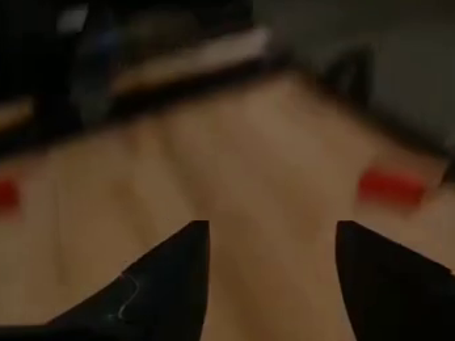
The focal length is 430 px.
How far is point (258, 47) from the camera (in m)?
0.78
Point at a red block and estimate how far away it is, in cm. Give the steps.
Pixel: (384, 186)
Edge pixels: (360, 182), (424, 192)
Size in pixels = sqrt((424 - 360)**2 + (192 - 182)**2) = 65 px
True size ~ 6.3 cm
Distance = focal length * true size / size in pixels = 430 * 6.3 / 65 = 41.7 cm
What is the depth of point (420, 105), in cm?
227.6
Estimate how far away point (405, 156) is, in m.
0.49
